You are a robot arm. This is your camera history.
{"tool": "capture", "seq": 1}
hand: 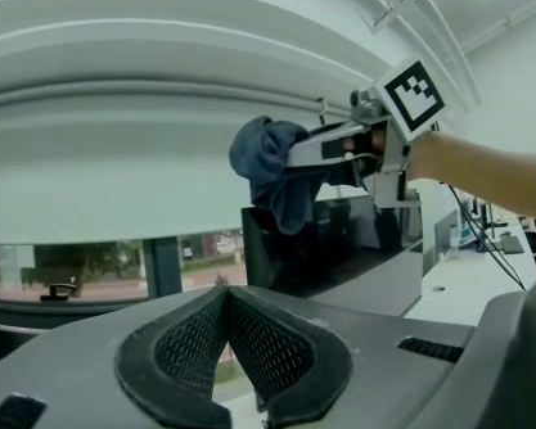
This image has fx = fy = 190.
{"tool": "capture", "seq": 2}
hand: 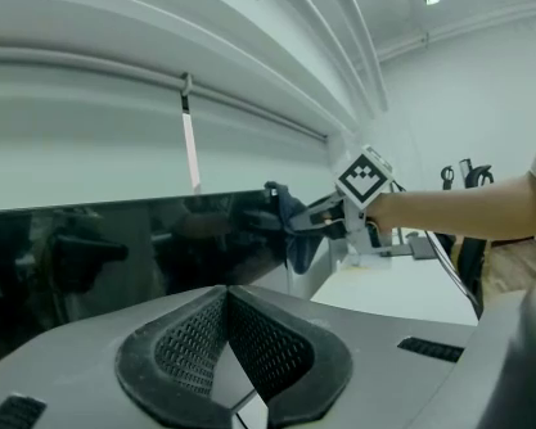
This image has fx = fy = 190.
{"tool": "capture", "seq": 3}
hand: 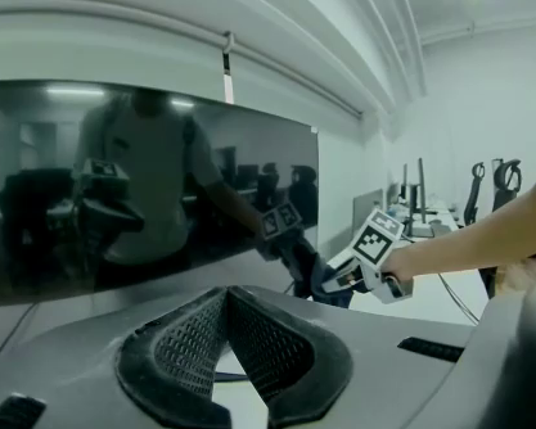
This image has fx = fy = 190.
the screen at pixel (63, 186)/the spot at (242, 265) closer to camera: the screen at pixel (63, 186)
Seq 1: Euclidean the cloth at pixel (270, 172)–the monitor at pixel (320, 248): 7.2 inches
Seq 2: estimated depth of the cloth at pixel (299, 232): 14.5 inches
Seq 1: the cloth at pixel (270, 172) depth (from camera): 8.3 inches
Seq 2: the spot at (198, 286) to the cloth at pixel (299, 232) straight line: 8.5 inches
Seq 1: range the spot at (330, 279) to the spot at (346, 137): 9.5 inches
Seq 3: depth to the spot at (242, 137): 9.6 inches
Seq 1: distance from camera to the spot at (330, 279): 13.5 inches
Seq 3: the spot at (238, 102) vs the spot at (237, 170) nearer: the spot at (237, 170)
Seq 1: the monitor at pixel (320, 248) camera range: 13.1 inches
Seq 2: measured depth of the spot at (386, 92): 63.2 inches
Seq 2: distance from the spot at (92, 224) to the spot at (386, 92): 91.0 inches
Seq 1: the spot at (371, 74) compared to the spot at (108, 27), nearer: the spot at (108, 27)
